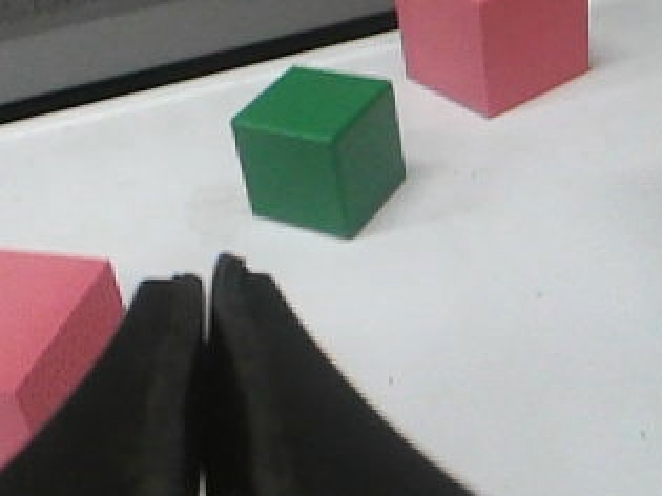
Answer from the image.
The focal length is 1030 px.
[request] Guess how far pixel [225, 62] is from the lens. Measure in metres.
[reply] 0.540
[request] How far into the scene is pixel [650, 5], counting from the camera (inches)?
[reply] 20.6
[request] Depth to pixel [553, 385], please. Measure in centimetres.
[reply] 33.7
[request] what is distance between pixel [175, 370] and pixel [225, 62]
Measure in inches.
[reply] 17.9
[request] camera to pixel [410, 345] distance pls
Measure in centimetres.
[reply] 35.8
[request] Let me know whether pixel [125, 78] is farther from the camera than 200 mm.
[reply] Yes.
